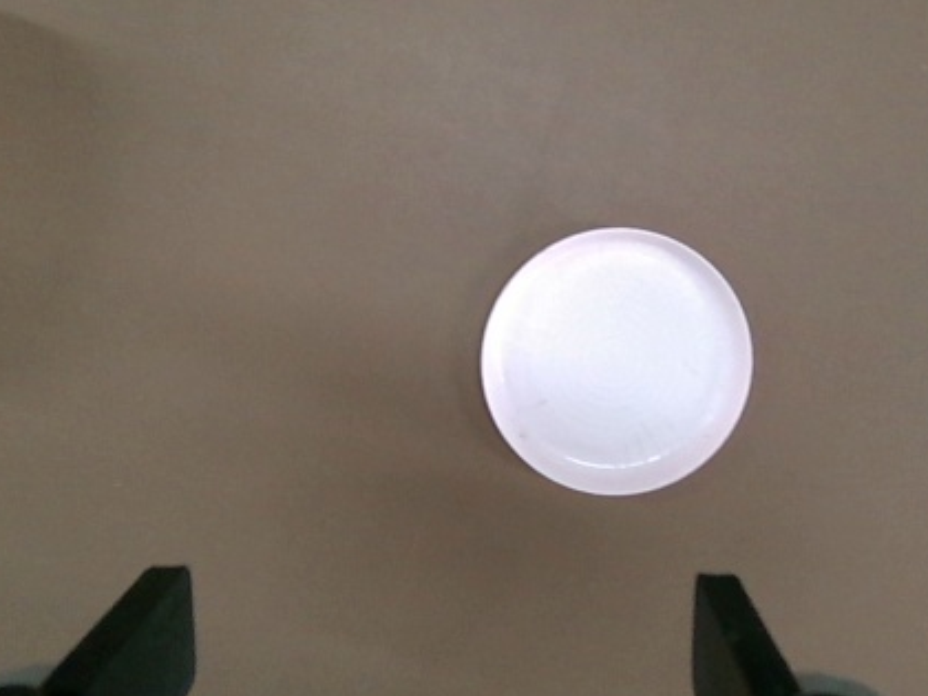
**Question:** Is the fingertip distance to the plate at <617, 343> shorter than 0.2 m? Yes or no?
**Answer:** no

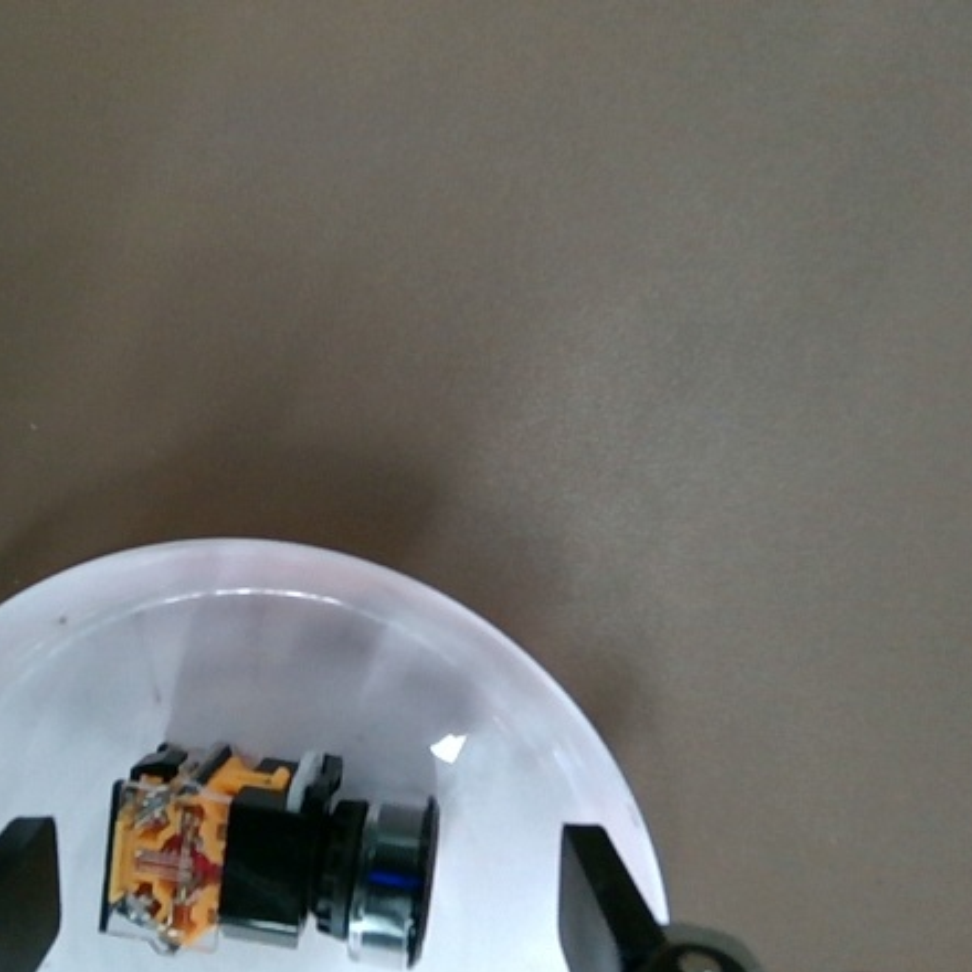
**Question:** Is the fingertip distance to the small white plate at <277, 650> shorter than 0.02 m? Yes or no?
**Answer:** no

